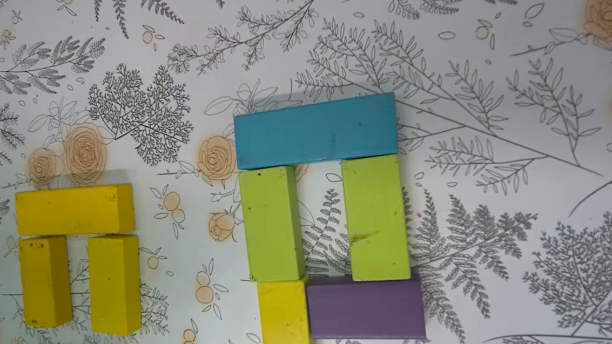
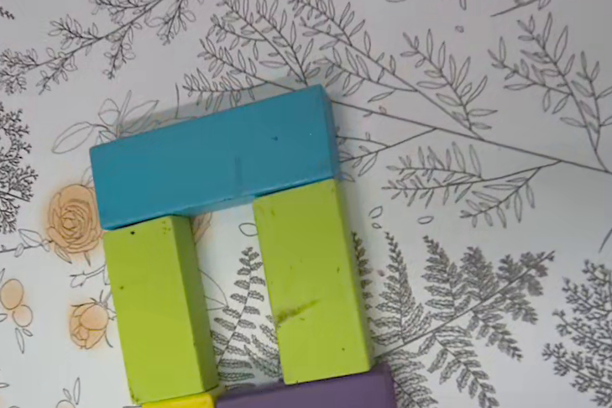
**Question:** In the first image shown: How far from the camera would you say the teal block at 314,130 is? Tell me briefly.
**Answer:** I'd estimate 19.4 centimetres.

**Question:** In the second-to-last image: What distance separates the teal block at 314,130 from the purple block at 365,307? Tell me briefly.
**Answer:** Roughly 9.1 centimetres.

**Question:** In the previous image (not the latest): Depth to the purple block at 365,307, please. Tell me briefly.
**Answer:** About 19.1 centimetres.

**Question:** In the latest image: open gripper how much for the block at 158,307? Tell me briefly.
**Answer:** Close to 3.2 centimetres.

